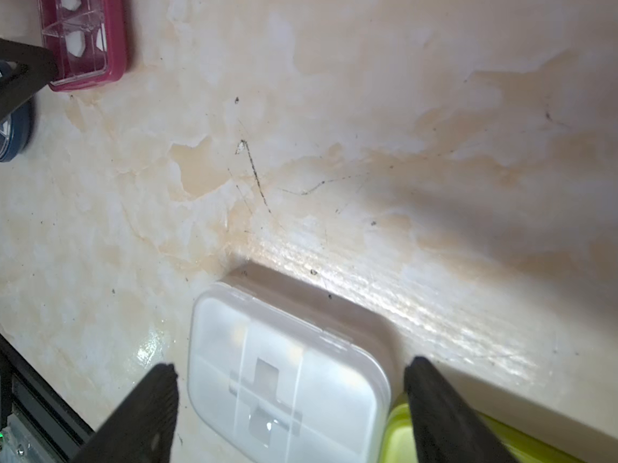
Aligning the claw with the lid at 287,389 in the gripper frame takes 0.3 cm left and 5.8 cm down.
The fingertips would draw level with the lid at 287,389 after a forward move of 4.0 cm.
